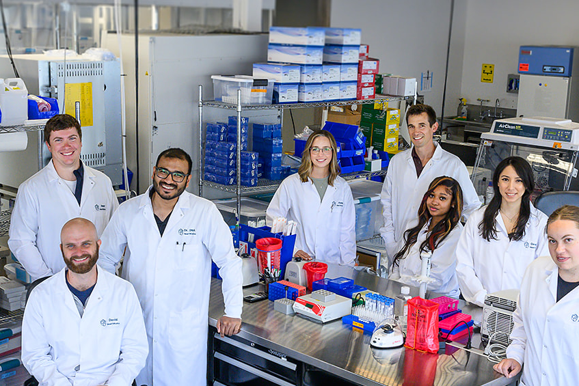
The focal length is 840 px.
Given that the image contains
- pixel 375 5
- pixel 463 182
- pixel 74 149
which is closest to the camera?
pixel 74 149

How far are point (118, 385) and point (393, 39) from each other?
9244 mm

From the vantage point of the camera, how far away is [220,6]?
36.3 ft

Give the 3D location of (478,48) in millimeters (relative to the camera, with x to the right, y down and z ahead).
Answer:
(2635, -2017, 12356)

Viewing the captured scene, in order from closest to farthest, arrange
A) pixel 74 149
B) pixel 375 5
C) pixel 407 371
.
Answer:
pixel 407 371 → pixel 74 149 → pixel 375 5

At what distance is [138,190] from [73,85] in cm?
113

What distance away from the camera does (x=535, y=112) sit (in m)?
11.2

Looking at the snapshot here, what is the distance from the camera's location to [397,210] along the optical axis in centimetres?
557

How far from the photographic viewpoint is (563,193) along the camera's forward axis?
5.27 m

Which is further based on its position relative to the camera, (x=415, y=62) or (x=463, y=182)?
(x=415, y=62)

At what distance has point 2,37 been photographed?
914cm

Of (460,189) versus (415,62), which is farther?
(415,62)

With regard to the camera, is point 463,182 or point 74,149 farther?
point 463,182

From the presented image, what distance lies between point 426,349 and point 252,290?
1.07 meters

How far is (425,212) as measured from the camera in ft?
15.7

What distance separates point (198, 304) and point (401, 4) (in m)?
8.88

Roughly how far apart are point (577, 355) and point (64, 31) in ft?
25.3

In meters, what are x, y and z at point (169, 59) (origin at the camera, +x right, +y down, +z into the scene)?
(-0.83, -0.92, 5.83)

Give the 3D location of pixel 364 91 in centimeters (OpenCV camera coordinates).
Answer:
(55, -76, 649)

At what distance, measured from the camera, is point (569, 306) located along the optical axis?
323 cm

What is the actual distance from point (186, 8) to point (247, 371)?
7.54 m

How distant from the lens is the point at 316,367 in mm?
3613

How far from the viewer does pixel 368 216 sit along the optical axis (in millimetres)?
6660
